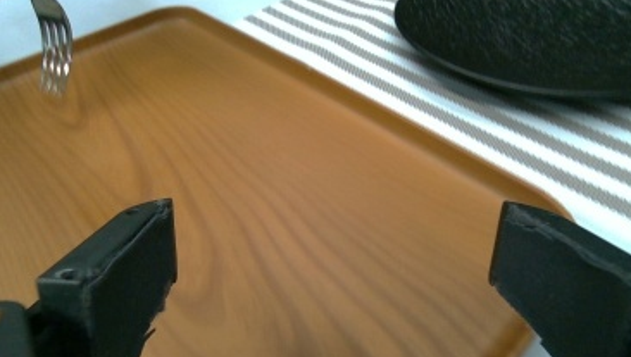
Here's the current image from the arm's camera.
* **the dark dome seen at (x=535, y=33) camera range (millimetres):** 295
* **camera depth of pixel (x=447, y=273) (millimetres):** 163
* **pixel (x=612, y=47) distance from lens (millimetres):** 273
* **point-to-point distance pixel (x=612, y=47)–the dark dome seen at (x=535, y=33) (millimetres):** 49
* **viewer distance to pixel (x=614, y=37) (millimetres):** 282
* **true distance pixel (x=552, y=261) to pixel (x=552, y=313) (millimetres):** 10
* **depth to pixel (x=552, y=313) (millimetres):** 76
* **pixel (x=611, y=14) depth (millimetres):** 302
